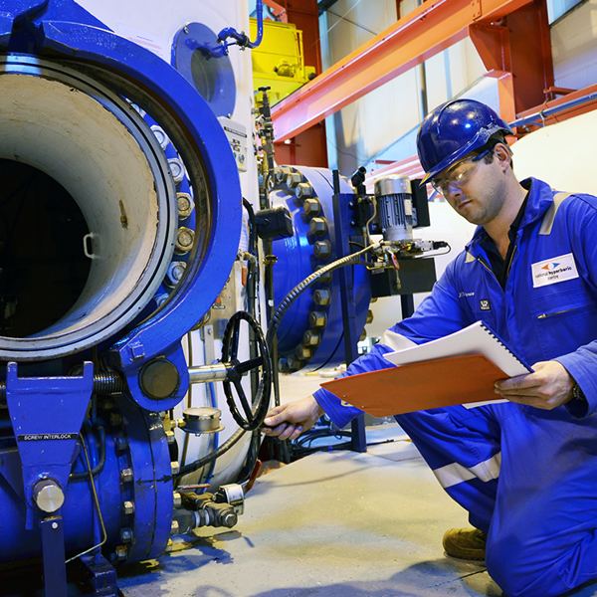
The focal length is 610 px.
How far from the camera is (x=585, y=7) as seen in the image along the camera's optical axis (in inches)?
217

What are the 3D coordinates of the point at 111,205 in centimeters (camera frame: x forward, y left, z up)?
(155, 47, 24)

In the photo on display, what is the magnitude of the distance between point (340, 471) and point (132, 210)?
56.4 inches

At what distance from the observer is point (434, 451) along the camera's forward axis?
1568 millimetres

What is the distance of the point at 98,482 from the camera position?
1315mm

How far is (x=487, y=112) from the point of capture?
5.13ft

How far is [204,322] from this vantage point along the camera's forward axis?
65.4 inches

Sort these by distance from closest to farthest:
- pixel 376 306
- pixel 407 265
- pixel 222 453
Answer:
pixel 222 453
pixel 407 265
pixel 376 306

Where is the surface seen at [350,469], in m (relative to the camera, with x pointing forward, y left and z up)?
(2.46, -0.21, -0.69)

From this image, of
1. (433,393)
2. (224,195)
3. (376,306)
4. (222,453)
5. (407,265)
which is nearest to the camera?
(433,393)

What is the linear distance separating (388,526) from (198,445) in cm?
62

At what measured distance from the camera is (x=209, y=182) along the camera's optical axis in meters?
1.40

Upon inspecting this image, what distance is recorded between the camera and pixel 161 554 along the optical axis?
145 cm

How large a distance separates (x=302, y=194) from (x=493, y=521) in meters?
2.17

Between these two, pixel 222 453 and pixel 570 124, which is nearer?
pixel 222 453

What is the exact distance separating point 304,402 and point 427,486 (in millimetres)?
901

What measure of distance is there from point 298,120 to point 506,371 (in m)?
6.66

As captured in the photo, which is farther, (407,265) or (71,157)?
(407,265)

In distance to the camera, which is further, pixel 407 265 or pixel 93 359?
pixel 407 265

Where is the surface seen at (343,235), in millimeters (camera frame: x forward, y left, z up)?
(2965, -220, 306)

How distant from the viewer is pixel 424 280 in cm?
307

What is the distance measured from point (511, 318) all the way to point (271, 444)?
1533 millimetres

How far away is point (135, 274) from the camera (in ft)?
4.43
